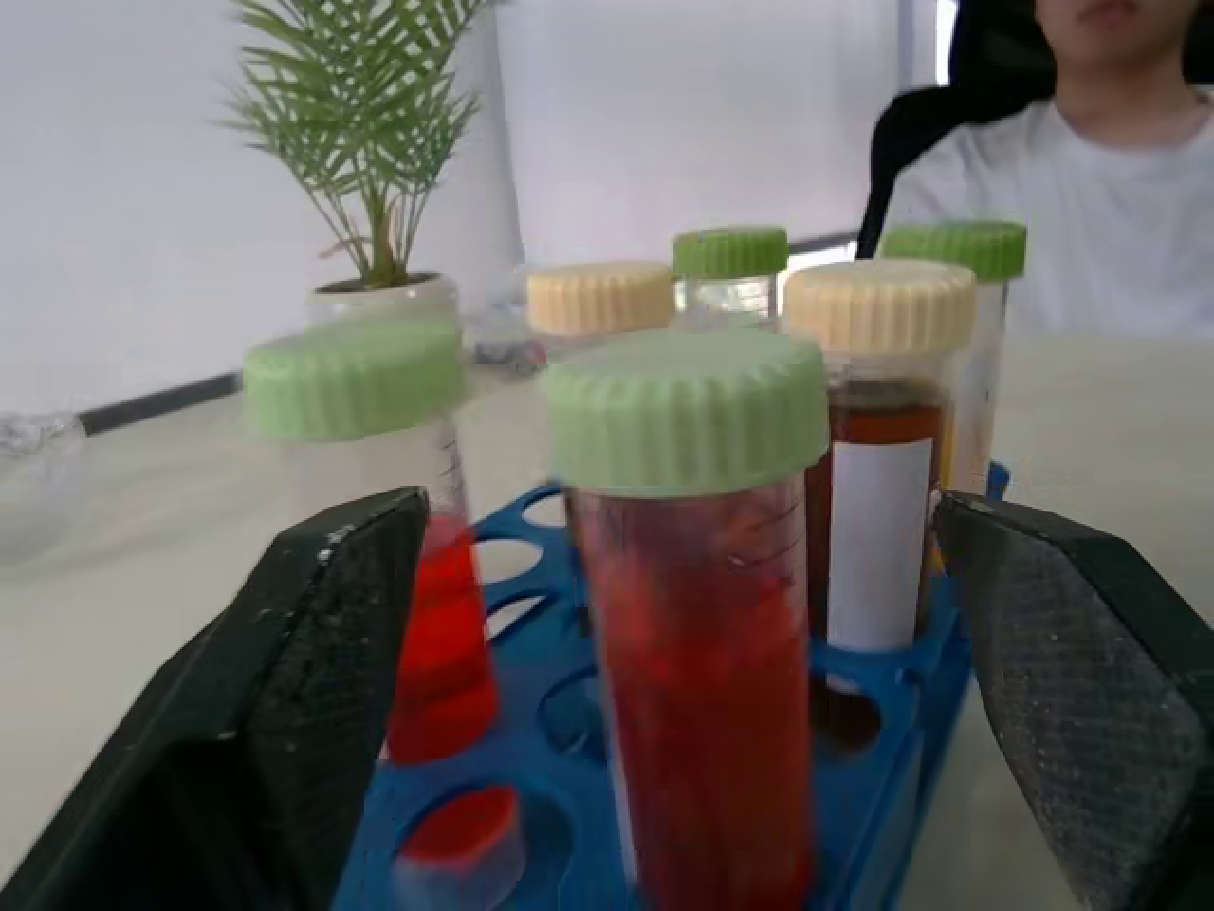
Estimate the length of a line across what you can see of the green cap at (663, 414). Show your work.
Real size ≈ 3.2 cm
Edge pixels: (551, 422), (826, 404)
Size in pixels = √((826 - 551)² + (422 - 404)²) = 276 px
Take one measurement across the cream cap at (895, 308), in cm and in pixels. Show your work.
Real size ≈ 3.4 cm
Edge pixels: (784, 308), (974, 308)
Size in pixels = 974 - 784 = 190 px
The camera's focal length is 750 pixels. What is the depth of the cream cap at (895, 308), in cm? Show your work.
Depth = focal length × real size / size in pixels = 750 × 3.4 / 190 = 13.4 cm
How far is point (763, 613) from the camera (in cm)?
9.0
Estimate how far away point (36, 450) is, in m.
0.365
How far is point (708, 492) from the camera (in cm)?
8.2
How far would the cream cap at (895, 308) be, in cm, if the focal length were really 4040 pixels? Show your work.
Depth = focal length × real size / size in pixels = 4040 × 3.4 / 190 = 72.3 cm
